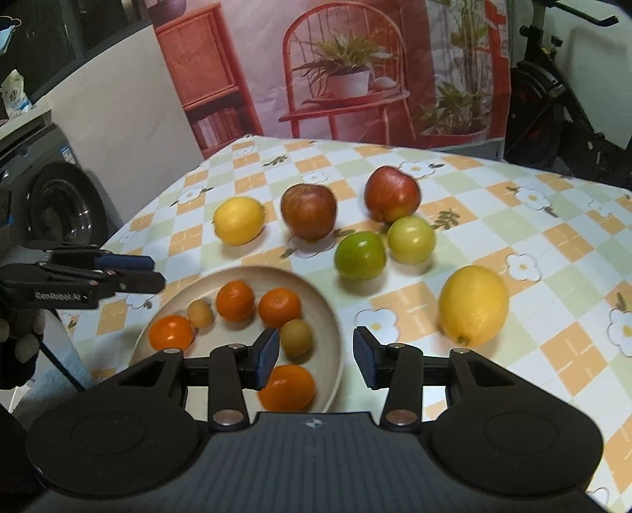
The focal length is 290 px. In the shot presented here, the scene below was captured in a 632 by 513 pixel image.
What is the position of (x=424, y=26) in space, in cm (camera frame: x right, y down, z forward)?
(37.6, -79.2, 71.1)

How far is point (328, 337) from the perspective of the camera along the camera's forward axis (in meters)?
0.22

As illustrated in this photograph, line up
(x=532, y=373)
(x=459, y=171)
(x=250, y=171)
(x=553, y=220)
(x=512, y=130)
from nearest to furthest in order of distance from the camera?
(x=532, y=373) → (x=553, y=220) → (x=459, y=171) → (x=250, y=171) → (x=512, y=130)

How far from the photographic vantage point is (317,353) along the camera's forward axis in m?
0.23

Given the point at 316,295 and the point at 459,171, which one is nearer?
the point at 316,295

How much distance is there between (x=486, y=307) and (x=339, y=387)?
12.2cm

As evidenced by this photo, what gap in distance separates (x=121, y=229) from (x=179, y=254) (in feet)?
0.74

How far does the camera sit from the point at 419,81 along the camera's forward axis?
2.796 ft

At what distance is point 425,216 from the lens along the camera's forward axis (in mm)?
330

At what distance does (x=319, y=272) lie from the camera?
0.987 ft

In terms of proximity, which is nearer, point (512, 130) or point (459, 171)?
point (459, 171)

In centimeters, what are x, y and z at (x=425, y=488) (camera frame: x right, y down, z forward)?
(1.9, 3.8, 3.5)

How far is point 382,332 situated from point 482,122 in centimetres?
117.0

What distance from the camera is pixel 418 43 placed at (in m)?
0.75

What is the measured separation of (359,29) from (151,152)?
0.97 metres

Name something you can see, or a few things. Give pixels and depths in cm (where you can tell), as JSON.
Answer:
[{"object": "beige plate", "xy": [316, 300], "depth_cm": 24.4}, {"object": "washing machine", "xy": [59, 205]}]

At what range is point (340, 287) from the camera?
0.28 m

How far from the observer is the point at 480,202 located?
0.33 m
